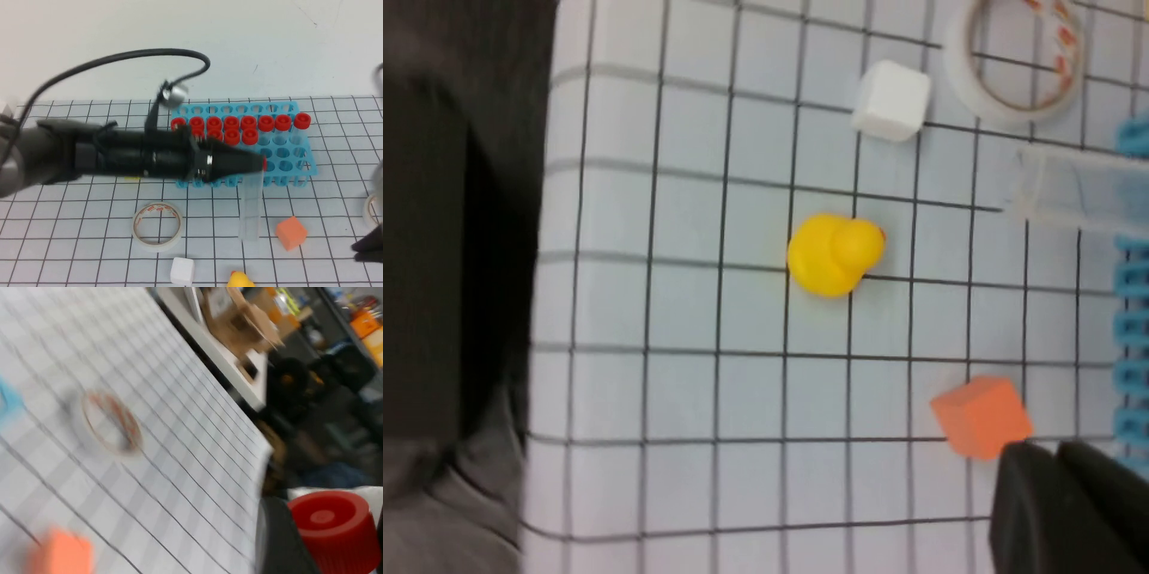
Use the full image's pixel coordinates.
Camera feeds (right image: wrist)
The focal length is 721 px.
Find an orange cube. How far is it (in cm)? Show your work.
Location: (982, 415)
Endpoints: (948, 436), (1020, 401)
Span in pixels = √((1020 - 948)² + (436 - 401)²) = 80 px
Actual span ≈ 5.6 cm
Distance from the camera = focal length · actual span / span in pixels = 721 · 5.6 / 80 = 50.5 cm
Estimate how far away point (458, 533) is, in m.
1.17
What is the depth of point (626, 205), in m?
0.45
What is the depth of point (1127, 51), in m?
0.57
